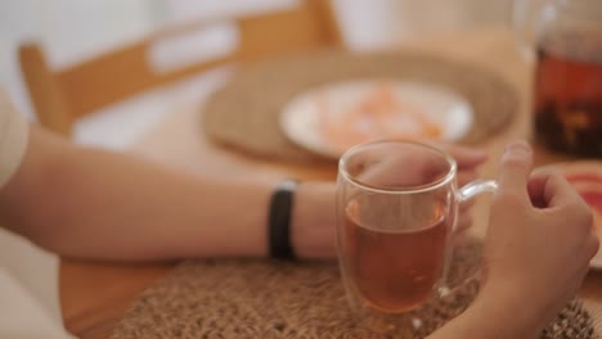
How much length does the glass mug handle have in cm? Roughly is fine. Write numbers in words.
eight centimetres
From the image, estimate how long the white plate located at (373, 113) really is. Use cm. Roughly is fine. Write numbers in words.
eighteen centimetres
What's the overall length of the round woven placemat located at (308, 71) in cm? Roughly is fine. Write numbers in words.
thirty-one centimetres
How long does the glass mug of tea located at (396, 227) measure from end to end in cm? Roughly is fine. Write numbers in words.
thirteen centimetres
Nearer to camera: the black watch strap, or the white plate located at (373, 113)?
the black watch strap
